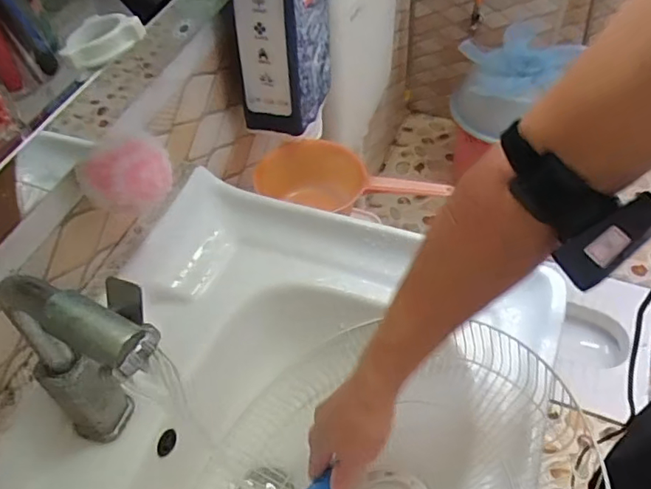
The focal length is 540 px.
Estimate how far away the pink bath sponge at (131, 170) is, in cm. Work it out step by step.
Edges: (77, 174), (173, 174)
True span ≈ 9.0 cm
Span in pixels = 173 - 77 = 96 px
Distance from the camera = focal length * true span / span in pixels = 540 * 9.0 / 96 = 50.6 cm
